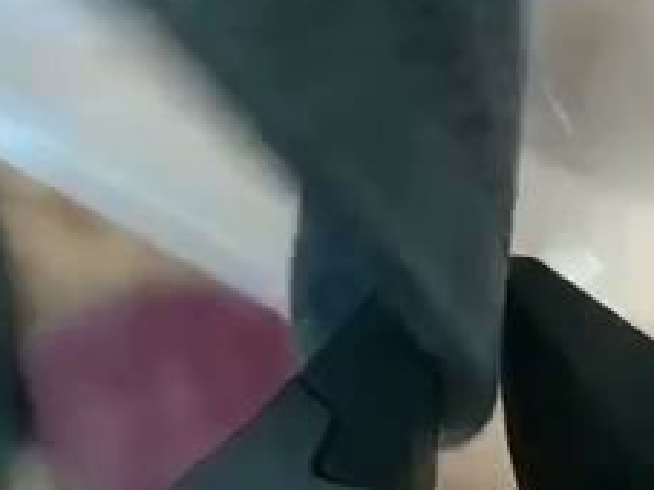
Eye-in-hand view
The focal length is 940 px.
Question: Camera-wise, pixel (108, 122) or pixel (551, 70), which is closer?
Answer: Pixel (551, 70)

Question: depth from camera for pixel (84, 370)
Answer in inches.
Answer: 16.6in

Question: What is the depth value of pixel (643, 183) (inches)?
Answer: 12.2in

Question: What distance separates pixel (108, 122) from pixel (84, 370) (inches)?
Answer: 4.3in

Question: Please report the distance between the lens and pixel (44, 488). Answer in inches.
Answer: 17.6in

